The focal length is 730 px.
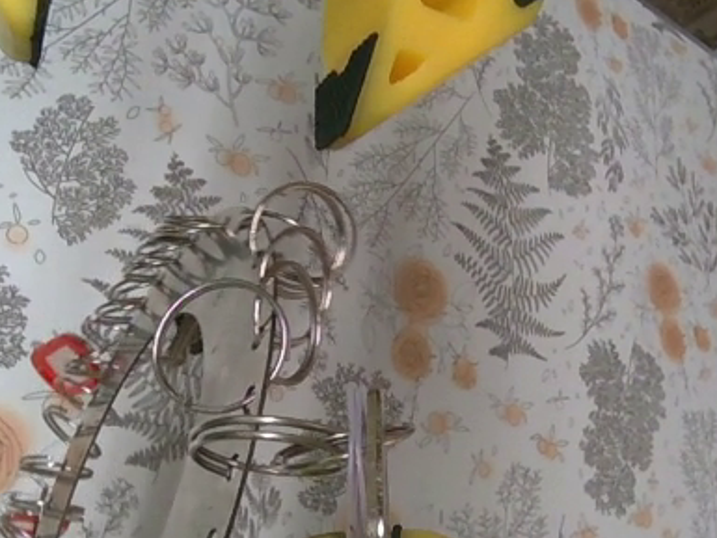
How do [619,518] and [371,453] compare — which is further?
[619,518]

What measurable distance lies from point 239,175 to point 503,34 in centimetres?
28.9

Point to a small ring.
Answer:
[291,470]

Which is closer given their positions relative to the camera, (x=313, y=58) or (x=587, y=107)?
(x=313, y=58)

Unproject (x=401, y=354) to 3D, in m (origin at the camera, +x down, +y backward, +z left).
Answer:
(0.050, -0.419, -0.025)

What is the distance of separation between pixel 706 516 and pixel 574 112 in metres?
0.32

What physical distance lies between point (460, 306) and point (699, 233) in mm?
285

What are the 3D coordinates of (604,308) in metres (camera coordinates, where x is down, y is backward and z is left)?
(0.029, -0.525, -0.178)

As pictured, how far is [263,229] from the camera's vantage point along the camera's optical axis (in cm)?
38.8

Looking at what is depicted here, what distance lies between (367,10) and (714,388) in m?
0.55

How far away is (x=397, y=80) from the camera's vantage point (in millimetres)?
119

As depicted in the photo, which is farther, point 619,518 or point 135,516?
point 619,518

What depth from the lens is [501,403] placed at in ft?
1.47

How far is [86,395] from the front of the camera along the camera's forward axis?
32.1cm

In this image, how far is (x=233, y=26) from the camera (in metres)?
0.42

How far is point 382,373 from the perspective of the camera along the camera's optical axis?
410mm

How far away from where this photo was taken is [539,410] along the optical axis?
464 mm

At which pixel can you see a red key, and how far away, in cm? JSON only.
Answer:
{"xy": [58, 358], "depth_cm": 32.1}

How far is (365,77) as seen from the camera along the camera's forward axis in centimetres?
11.5
